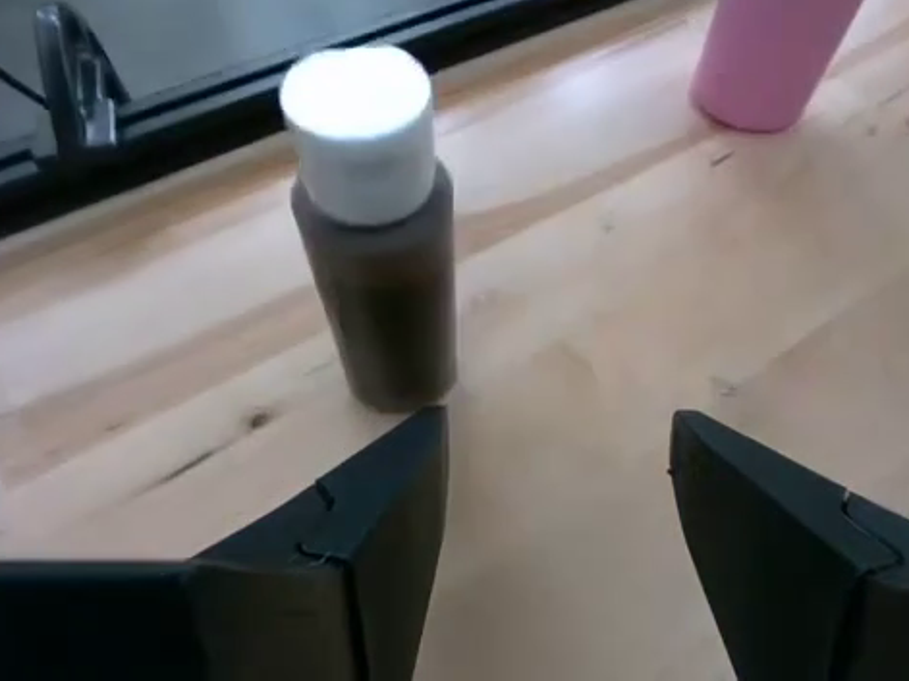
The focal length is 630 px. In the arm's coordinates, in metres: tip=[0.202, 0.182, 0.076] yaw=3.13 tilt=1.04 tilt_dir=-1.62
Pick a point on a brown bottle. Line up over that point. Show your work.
Brown bottle: at (373, 228)
Spot straight below the gripper: (522, 589)
Offset right in the image ≈ -0.039 m
Offset up in the image ≈ 0.045 m
Image right, in the arm's axes = (cos(yaw), sin(yaw)) = (cos(3.13), sin(3.13)) = (-1.000, 0.012)
Image up, in the arm's axes = (-sin(yaw), cos(yaw)) = (-0.012, -1.000)
Move = offset right × image right + offset up × image up = -0.039 × (-1.000, 0.012) + 0.045 × (-0.012, -1.000) = (0.038, -0.045) m
Target = tip + move = (0.202, 0.182) + (0.038, -0.045) = (0.240, 0.137) m
Distance to move = √(0.038² + (-0.045)²) = 0.059 m
Lined up already (within 0.02 m)? 0.059 ≥ 0.02, so no
